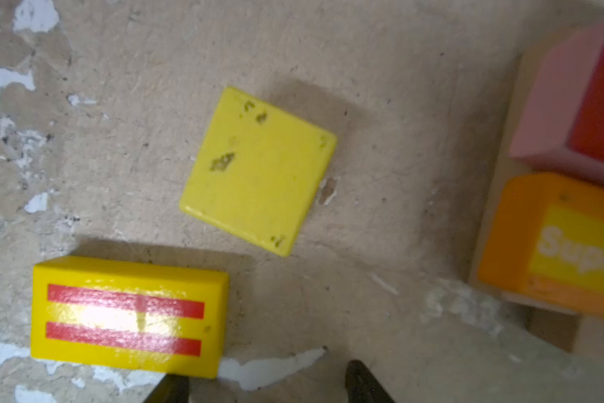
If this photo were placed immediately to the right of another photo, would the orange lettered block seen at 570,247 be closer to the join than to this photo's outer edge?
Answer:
No
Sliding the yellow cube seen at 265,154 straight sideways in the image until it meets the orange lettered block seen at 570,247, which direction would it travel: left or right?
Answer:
Right
